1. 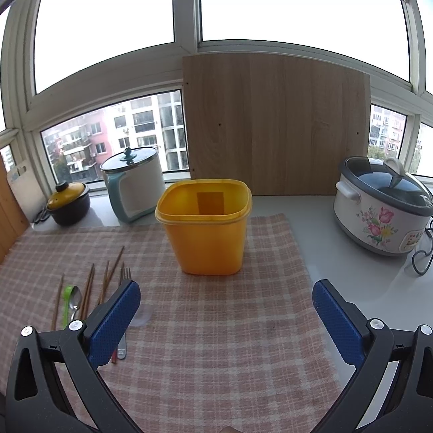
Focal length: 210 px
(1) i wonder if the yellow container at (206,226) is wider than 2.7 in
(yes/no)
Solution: Yes
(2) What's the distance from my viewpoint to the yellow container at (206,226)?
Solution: 11.0 in
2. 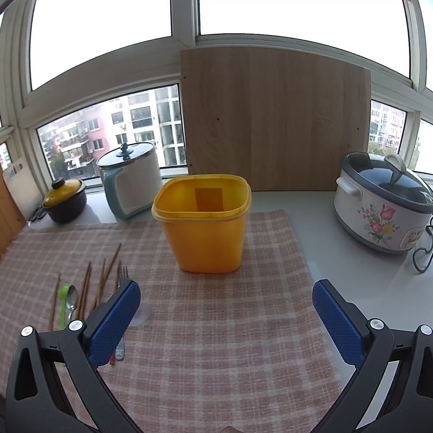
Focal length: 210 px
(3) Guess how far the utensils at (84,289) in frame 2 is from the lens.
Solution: 12.6 in
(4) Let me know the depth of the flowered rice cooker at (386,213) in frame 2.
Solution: 11.9 in
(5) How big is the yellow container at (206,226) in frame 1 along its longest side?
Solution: 6.8 in
